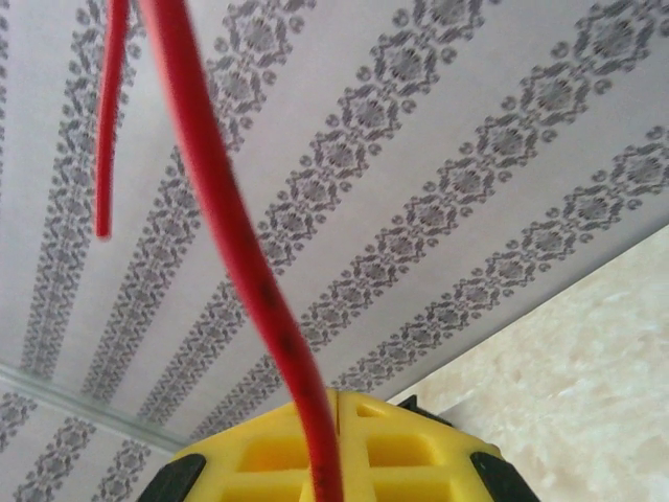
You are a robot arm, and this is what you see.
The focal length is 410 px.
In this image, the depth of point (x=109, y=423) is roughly 95.5 cm.
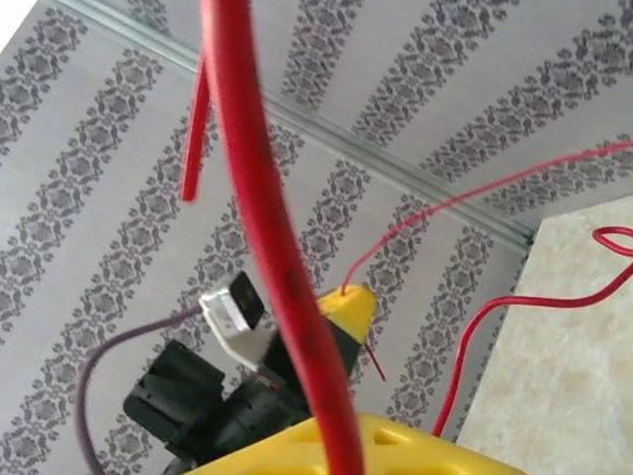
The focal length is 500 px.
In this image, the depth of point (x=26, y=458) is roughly 75.9 cm.
